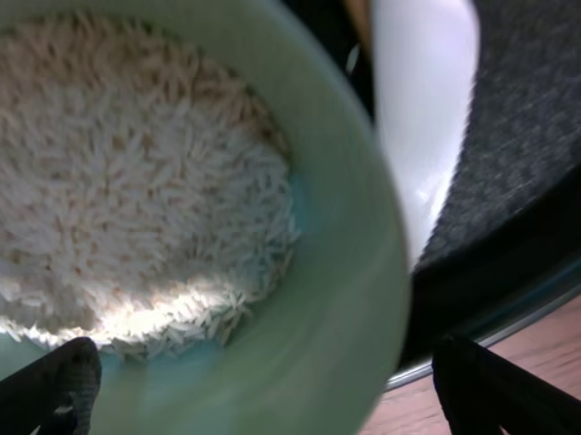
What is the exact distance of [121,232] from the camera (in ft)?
0.291

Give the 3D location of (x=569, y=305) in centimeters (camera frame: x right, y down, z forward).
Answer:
(9.1, 2.9, 13.2)

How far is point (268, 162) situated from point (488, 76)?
0.193ft

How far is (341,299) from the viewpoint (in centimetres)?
8.5

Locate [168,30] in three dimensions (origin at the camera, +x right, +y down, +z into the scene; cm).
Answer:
(-2.4, -3.8, 7.7)

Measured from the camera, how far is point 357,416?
0.073 metres

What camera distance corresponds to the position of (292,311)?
10.1 centimetres

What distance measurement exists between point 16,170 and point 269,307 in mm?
69

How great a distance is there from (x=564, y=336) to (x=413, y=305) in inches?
2.41

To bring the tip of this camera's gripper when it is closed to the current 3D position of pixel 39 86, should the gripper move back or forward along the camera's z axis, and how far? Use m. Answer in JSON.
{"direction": "back", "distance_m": 0.019}

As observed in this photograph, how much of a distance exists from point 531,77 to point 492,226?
1.57 inches

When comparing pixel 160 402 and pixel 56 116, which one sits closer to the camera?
pixel 56 116

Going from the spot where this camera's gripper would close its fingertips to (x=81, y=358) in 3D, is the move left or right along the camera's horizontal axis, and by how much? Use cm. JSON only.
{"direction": "left", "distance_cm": 4.0}

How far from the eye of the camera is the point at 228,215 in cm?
9.6

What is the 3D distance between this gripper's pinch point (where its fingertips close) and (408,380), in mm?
42

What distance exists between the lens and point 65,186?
81mm

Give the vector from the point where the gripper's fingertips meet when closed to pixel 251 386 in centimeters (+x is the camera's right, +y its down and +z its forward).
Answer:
(-0.4, 1.0, 0.6)

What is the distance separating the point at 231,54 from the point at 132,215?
4.1 cm

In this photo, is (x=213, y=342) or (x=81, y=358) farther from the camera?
(x=213, y=342)

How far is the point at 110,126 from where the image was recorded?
79 mm

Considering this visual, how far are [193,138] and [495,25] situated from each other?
7.6 centimetres

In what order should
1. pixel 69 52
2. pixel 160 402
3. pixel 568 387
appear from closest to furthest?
pixel 69 52 → pixel 160 402 → pixel 568 387

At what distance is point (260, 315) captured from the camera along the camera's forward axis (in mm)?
110

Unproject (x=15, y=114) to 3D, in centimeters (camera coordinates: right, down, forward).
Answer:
(-5.6, -2.1, 7.6)

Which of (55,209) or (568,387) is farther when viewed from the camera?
(568,387)

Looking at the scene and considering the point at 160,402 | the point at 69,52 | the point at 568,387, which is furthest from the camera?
the point at 568,387

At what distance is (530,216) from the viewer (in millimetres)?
112
